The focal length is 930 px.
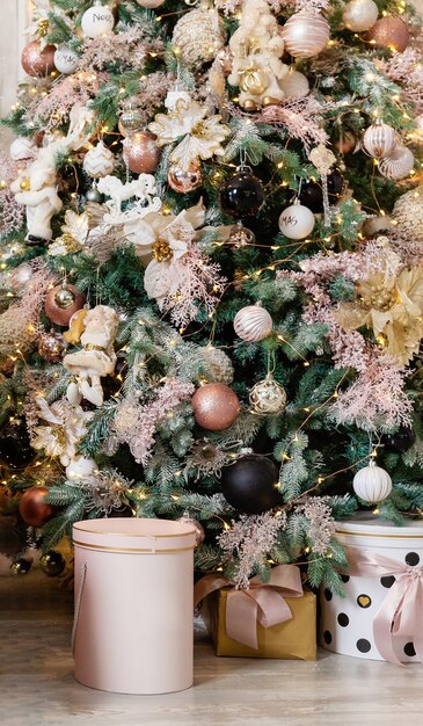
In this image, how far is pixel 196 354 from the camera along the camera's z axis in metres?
1.97

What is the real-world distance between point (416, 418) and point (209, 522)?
0.52m

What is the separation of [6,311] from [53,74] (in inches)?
25.2

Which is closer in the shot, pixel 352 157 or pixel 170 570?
pixel 170 570

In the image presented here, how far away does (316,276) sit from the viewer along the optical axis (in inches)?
80.0

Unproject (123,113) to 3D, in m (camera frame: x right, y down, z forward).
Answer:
(-0.20, -0.57, 2.14)

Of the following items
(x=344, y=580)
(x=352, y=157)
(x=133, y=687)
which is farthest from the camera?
(x=352, y=157)

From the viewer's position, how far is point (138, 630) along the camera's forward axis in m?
1.63

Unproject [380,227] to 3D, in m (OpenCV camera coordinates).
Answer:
(0.40, -0.32, 2.21)

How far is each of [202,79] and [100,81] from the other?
0.27m

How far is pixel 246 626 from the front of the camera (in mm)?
1916

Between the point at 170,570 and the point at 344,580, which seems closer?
the point at 170,570

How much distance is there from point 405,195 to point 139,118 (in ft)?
2.16

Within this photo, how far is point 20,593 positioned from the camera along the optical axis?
98.9 inches

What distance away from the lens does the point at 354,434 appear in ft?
6.89

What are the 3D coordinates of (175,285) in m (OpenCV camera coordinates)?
(-0.08, -0.17, 2.01)

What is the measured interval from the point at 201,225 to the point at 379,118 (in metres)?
0.47

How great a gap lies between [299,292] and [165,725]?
952 mm

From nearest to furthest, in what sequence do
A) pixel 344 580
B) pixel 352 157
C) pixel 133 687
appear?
pixel 133 687 → pixel 344 580 → pixel 352 157

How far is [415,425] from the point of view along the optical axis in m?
2.07

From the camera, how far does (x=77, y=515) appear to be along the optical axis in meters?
2.06

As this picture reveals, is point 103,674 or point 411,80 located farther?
point 411,80

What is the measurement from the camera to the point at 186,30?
83.3 inches
